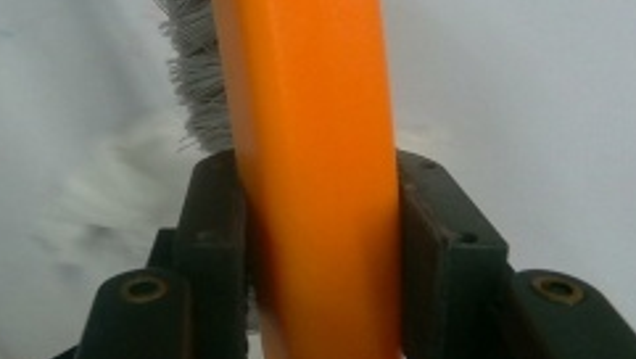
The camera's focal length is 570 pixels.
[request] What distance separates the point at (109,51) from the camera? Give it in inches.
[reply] 8.5 in
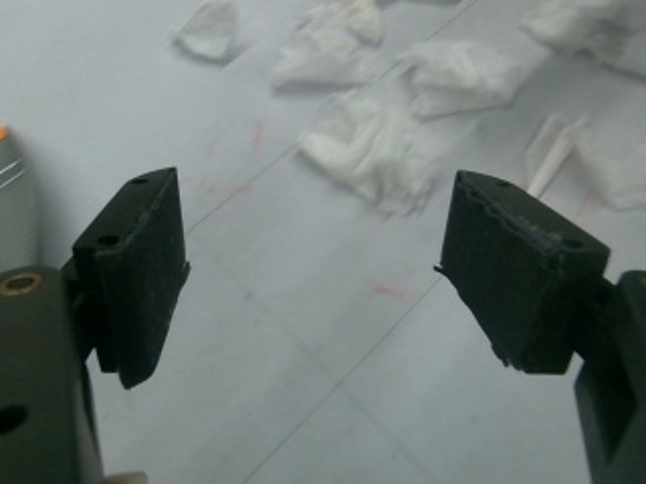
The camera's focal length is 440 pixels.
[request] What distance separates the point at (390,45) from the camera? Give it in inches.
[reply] 9.5 in
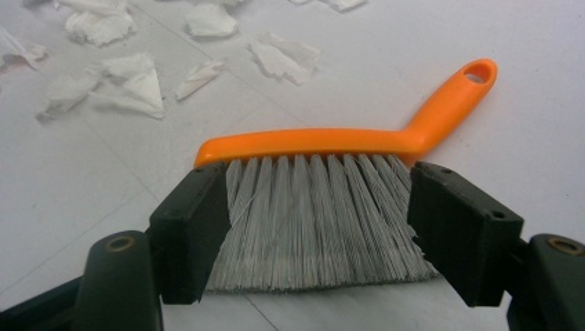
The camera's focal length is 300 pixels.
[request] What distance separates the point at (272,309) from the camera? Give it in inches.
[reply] 4.9 in
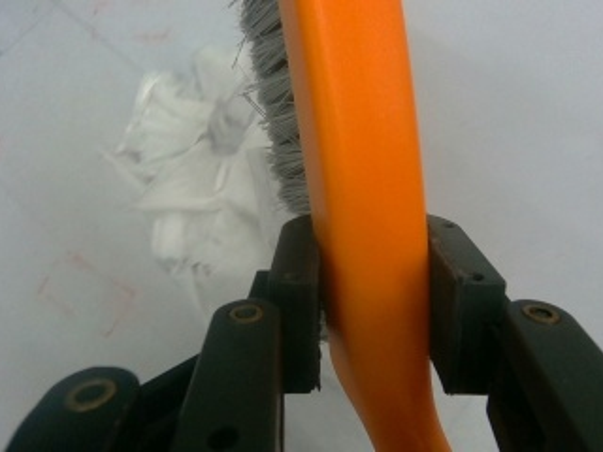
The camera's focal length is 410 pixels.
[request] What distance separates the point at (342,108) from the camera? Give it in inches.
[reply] 3.1 in
